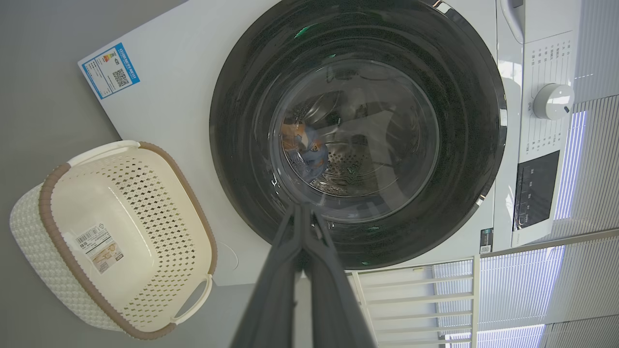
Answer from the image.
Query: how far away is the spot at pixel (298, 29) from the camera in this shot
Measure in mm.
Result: About 313 mm.
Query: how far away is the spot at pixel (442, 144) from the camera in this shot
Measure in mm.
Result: About 373 mm.
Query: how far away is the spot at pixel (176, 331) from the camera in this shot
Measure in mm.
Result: About 490 mm.
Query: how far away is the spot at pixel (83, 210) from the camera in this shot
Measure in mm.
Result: About 385 mm.
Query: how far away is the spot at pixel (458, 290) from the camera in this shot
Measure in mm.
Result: About 1277 mm.
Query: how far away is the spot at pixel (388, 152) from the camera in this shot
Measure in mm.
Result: About 435 mm.
